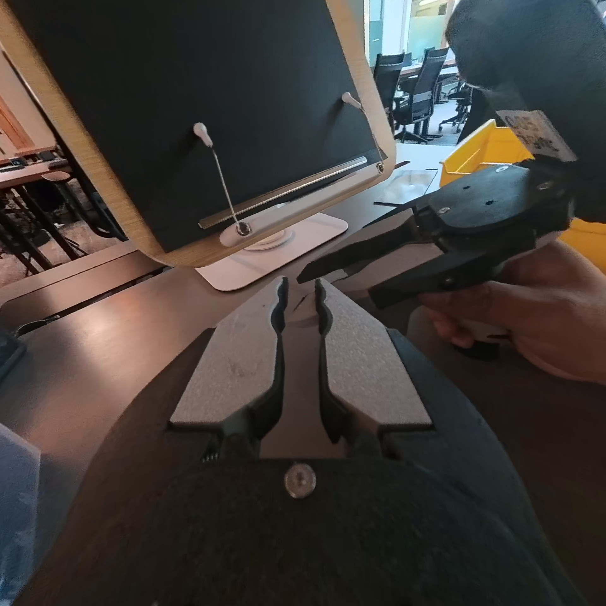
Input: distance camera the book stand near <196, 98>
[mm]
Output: 214 millimeters
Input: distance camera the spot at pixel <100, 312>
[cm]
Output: 31.2 centimeters
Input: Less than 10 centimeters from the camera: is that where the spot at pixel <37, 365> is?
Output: no
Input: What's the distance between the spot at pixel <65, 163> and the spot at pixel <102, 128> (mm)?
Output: 2024 millimeters
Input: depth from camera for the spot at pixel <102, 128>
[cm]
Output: 18.3 centimeters
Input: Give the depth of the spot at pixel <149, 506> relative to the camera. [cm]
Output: 4.6 centimeters
